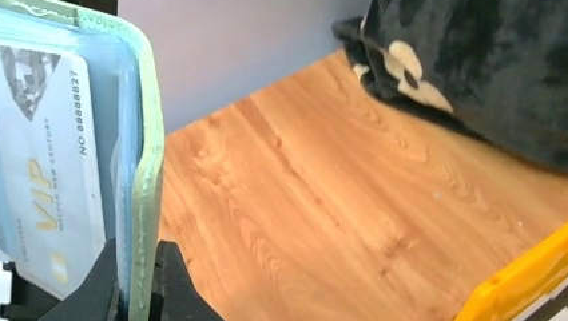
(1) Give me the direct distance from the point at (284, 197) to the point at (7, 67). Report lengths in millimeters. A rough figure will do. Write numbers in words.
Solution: five hundred thirty millimetres
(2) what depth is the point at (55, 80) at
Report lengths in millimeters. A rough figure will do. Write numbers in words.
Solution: one hundred fifty-four millimetres
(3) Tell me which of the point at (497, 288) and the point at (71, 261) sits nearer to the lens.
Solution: the point at (71, 261)
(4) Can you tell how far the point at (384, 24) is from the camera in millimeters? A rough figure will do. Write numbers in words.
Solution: six hundred seventy-one millimetres
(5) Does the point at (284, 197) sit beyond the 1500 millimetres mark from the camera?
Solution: nope
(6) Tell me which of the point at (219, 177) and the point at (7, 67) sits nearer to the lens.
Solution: the point at (7, 67)
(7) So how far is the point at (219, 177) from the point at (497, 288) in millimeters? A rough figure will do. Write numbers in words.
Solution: three hundred fifty millimetres
